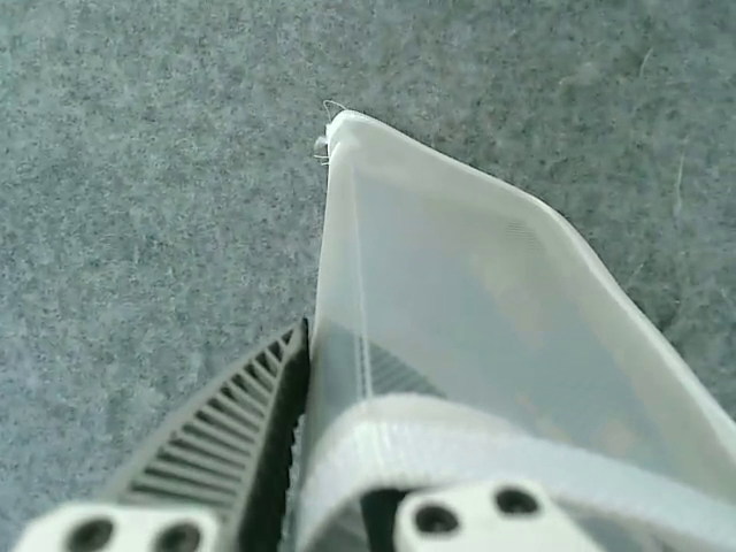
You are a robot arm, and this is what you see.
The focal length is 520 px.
Operator: I want to know how far the translucent white pouch @ (459,289) is from the surface at (229,240).
1) 11.3 centimeters
2) 7.6 centimeters
3) 16.8 centimeters
Robot: 1)
Operator: Estimate the distance from the camera to the translucent white pouch @ (459,289).
1) 24.2 centimeters
2) 42.6 centimeters
Robot: 1)
Operator: is the surface at (418,119) closer than 30 centimeters to the camera
1) No
2) Yes
Robot: 2)
Operator: Could you check if the surface at (638,58) is closer to the camera than 60 centimeters?
1) No
2) Yes
Robot: 2)
Operator: How far into the scene is the surface at (61,68), counting from the camera?
1) 25.3 centimeters
2) 12.5 centimeters
3) 17.8 centimeters
Robot: 1)
Operator: how far is the surface at (461,27) from the surface at (638,58) in real life
1) 4.8 centimeters
2) 2.6 centimeters
3) 8.8 centimeters
Robot: 3)
